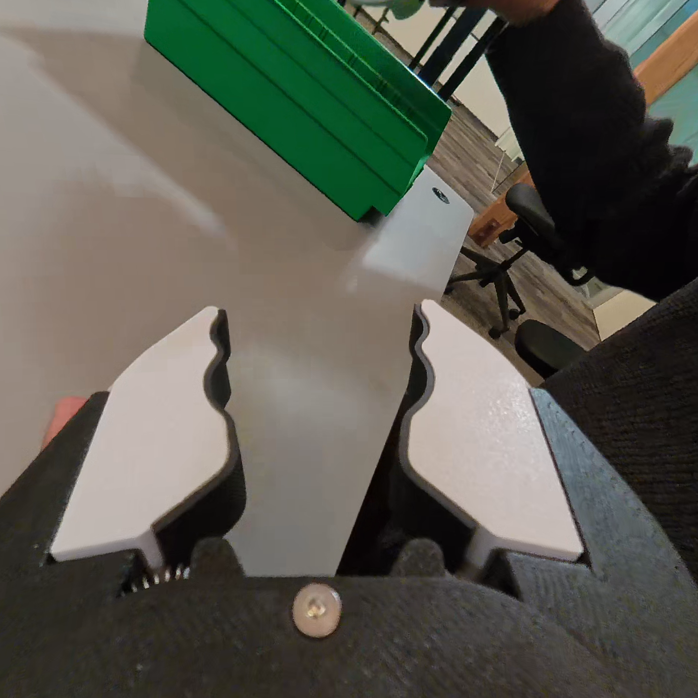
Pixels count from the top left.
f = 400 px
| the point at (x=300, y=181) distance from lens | 38.3 cm |
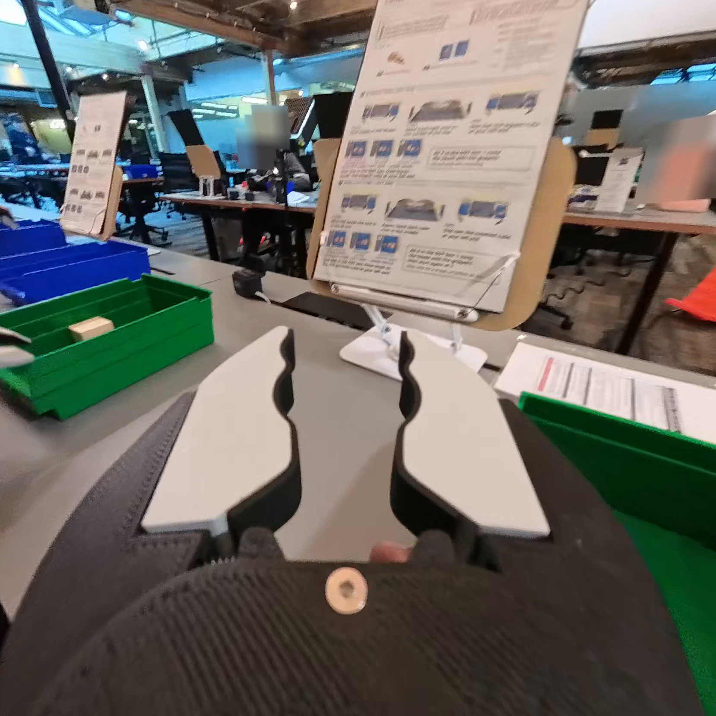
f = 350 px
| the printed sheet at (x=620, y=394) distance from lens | 52.8 cm |
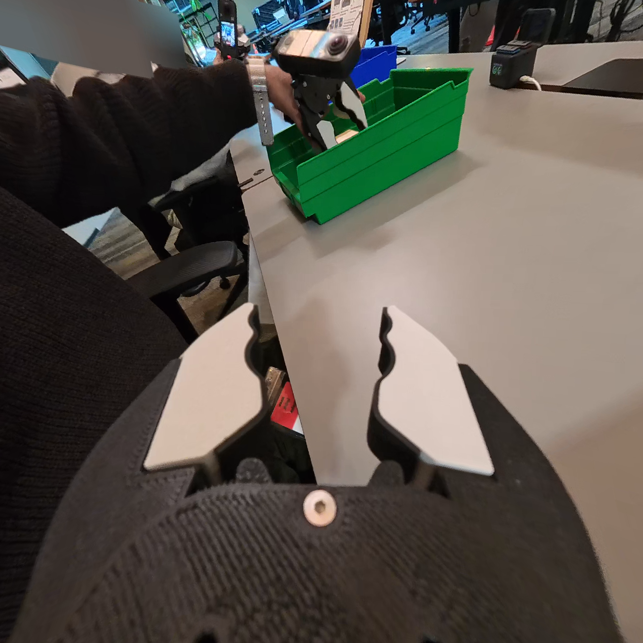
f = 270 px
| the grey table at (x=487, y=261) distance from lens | 29.2 cm |
